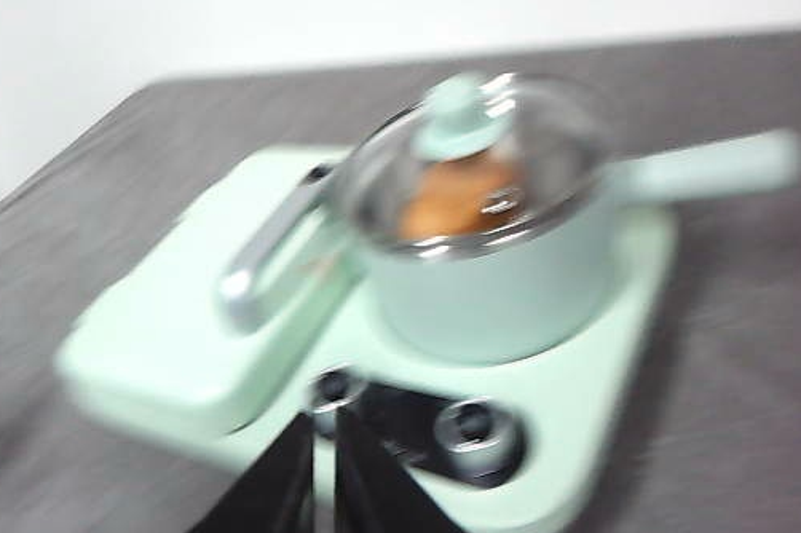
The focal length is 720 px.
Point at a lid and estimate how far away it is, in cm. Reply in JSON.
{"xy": [479, 168], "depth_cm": 39.1}
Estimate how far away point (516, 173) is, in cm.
38.2
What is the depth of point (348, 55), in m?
0.924
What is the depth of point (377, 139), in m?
0.449
